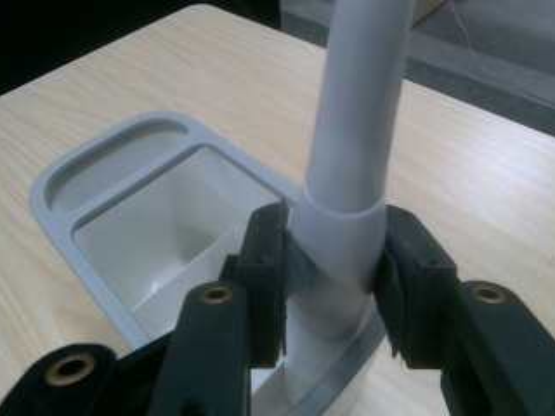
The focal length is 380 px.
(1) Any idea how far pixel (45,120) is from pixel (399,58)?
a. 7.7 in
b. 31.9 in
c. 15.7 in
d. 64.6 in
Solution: c
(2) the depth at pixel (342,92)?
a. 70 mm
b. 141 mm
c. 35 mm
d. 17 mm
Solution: a
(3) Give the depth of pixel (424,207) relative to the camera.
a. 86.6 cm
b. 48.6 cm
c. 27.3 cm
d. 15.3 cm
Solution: c
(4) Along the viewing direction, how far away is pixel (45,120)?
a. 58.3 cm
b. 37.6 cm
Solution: b
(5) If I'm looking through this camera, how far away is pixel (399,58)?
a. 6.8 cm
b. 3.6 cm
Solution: a
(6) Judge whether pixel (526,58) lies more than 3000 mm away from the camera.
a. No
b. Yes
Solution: a
